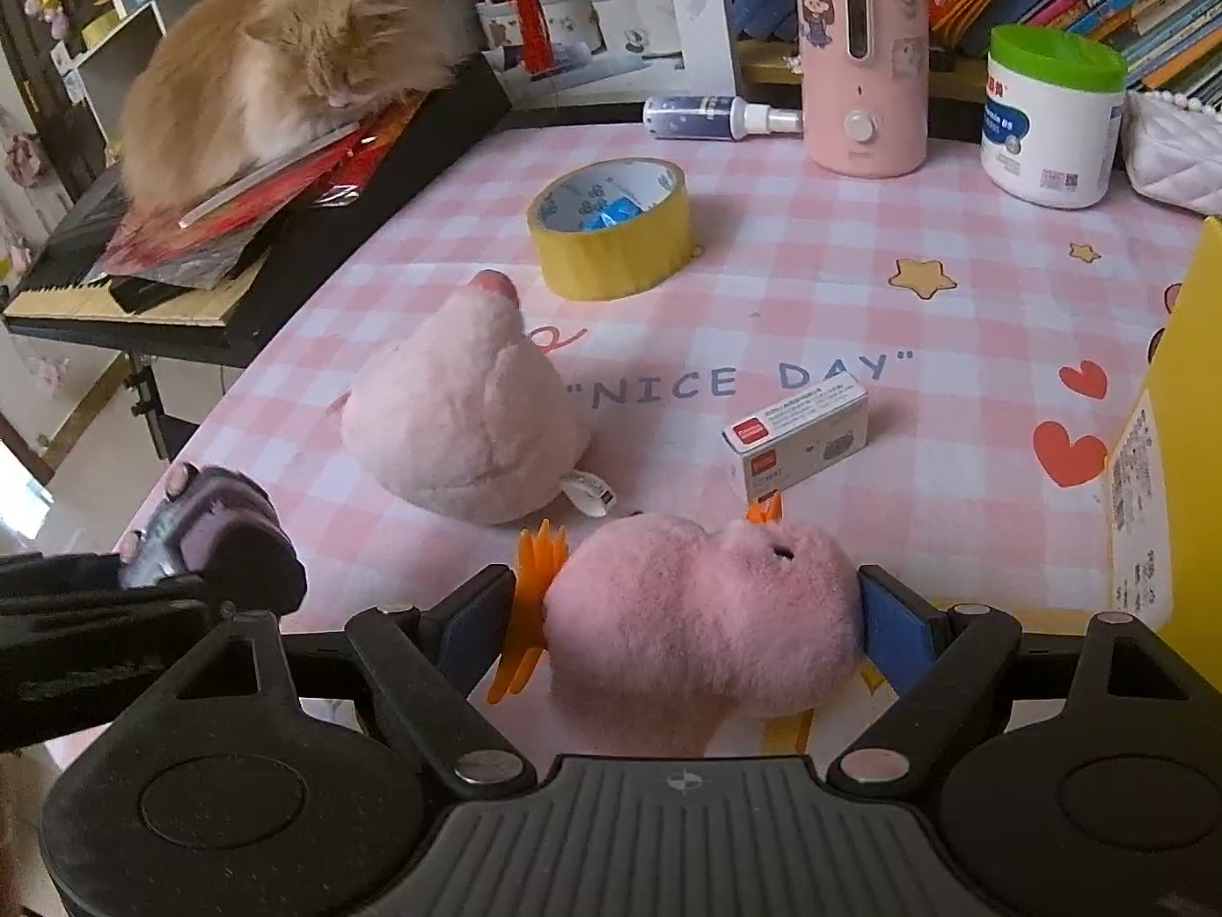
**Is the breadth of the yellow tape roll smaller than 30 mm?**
No.

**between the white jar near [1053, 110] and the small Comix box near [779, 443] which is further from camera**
white jar

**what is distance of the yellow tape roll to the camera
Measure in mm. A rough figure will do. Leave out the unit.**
324

